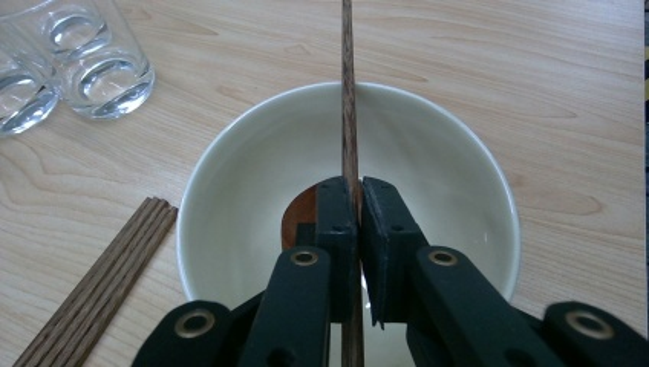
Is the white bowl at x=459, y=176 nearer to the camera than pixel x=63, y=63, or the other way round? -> white bowl at x=459, y=176
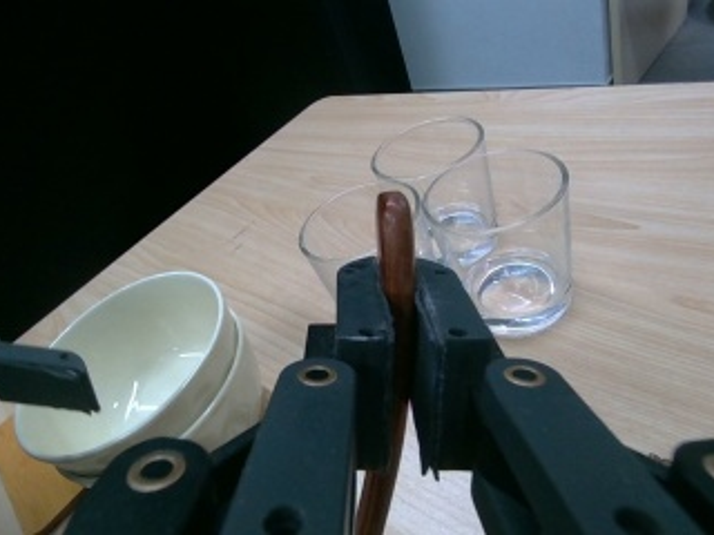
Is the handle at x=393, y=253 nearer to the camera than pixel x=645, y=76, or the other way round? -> handle at x=393, y=253
